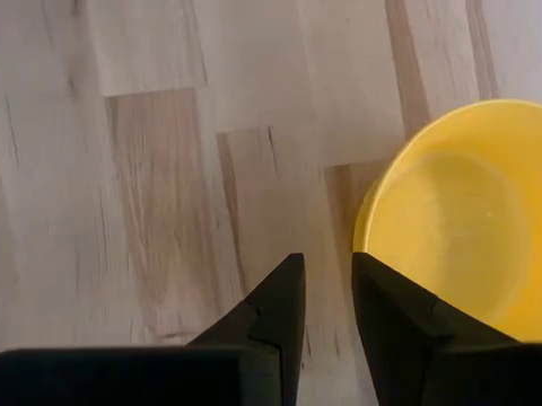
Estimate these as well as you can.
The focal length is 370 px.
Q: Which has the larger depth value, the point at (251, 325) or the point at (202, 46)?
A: the point at (202, 46)
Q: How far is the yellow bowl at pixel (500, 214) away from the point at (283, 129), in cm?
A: 11.9 centimetres
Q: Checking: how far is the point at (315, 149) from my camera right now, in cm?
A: 17.3 centimetres
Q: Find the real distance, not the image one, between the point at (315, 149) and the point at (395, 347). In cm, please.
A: 11.6 centimetres
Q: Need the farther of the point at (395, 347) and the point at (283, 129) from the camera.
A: the point at (283, 129)
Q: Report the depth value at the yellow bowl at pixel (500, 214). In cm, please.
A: 18.0 centimetres
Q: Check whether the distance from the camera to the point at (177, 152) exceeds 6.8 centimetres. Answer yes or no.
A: yes
